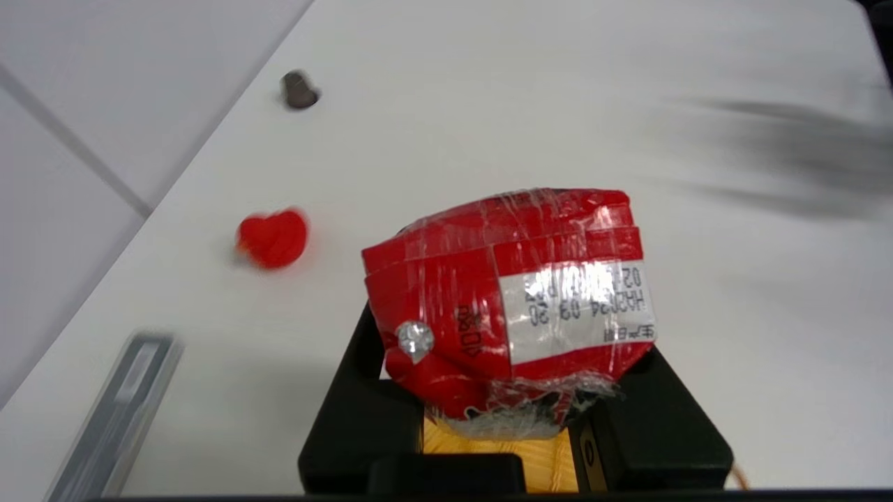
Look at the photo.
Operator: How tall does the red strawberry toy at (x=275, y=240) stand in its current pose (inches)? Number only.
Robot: 1.4
